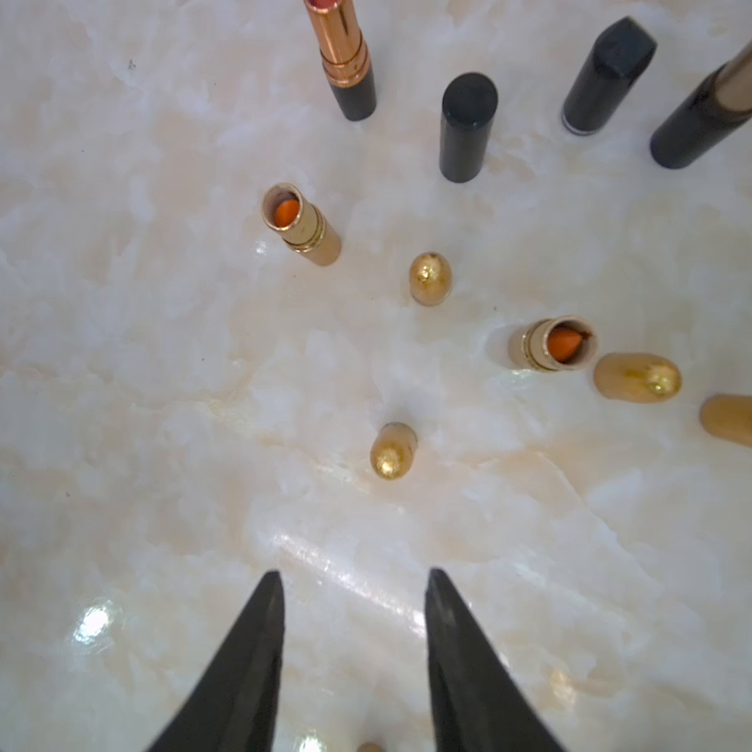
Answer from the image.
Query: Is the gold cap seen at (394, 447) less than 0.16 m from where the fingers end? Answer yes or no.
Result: Yes.
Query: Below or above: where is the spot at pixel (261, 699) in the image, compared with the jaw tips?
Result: Below.
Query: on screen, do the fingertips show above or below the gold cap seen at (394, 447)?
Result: Below.
